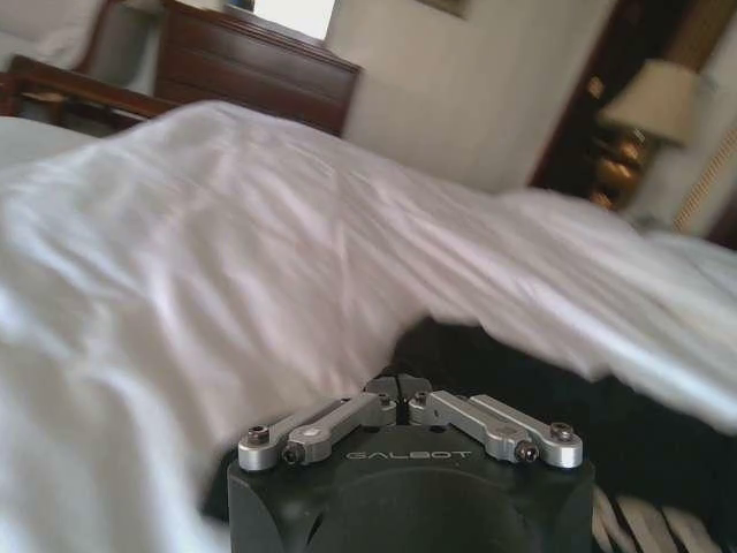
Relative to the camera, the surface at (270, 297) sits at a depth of 433mm.
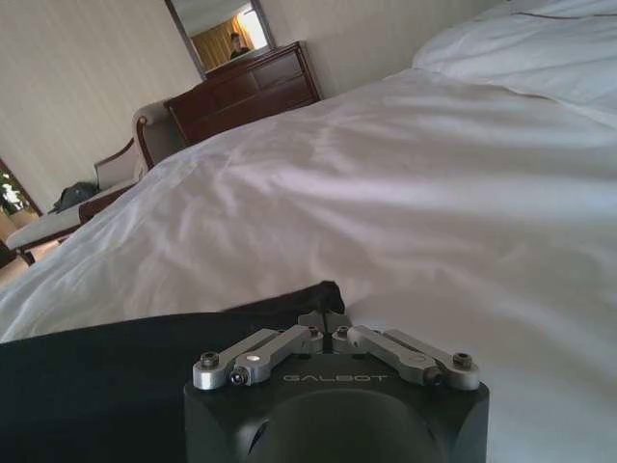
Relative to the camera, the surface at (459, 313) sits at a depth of 241mm.
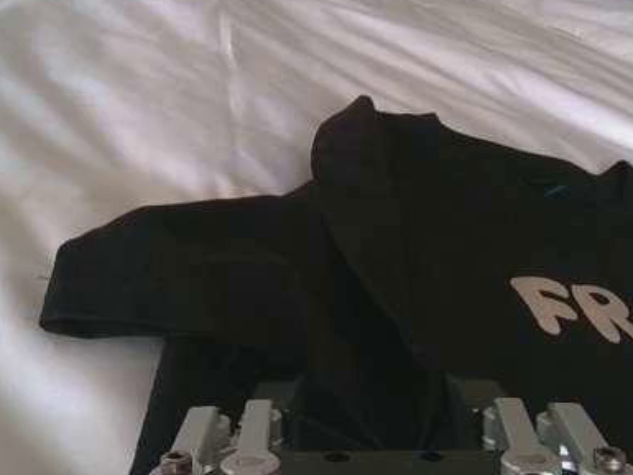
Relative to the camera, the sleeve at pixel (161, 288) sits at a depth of 235mm.
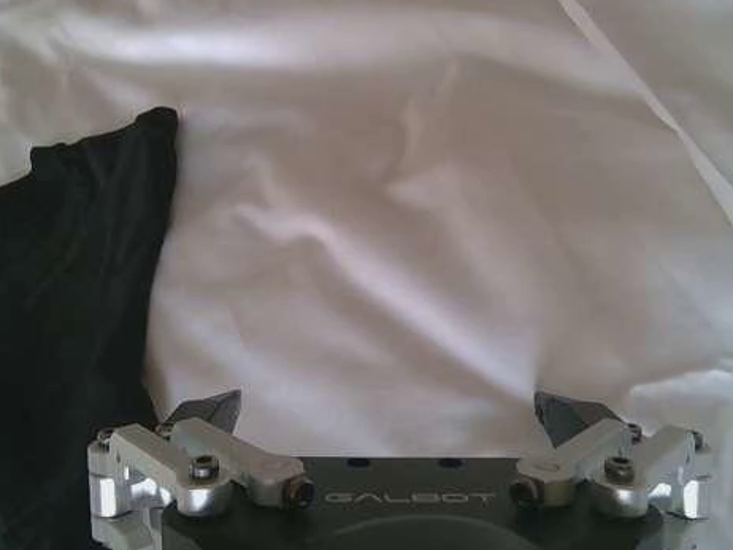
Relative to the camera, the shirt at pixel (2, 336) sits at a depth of 377mm.
